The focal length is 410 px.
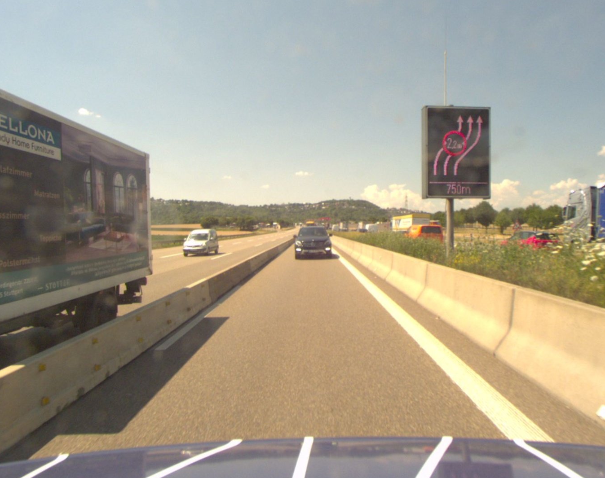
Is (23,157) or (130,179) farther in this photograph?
(130,179)

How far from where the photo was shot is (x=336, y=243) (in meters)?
36.7

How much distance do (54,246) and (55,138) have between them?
4.20ft

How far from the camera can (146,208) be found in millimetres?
7484

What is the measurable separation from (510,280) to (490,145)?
204 inches

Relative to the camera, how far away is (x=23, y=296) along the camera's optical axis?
4263 millimetres

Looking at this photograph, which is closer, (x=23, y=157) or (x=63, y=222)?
(x=23, y=157)

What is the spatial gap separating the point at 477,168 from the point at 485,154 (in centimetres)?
41

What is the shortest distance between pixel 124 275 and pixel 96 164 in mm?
1803

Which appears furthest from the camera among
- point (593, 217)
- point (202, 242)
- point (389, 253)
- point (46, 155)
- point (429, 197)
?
point (202, 242)

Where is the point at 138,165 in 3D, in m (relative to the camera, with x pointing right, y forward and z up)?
(-2.84, 7.11, 1.28)

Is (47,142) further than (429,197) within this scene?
No

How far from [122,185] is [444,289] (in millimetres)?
5556

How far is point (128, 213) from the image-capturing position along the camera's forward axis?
667 centimetres

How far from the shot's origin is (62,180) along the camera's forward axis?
4.94m

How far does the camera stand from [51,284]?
4750 mm

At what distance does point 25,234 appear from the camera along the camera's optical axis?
14.1ft

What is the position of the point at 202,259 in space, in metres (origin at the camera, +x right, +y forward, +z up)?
(-5.79, 23.86, -1.20)

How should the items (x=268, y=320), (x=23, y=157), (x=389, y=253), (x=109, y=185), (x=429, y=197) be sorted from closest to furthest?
(x=23, y=157), (x=109, y=185), (x=268, y=320), (x=429, y=197), (x=389, y=253)

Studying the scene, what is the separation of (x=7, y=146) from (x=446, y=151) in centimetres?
957

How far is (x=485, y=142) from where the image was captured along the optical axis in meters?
10.8

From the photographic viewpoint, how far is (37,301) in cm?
449

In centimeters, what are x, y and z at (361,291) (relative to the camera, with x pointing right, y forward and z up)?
(156, 1074, -137)
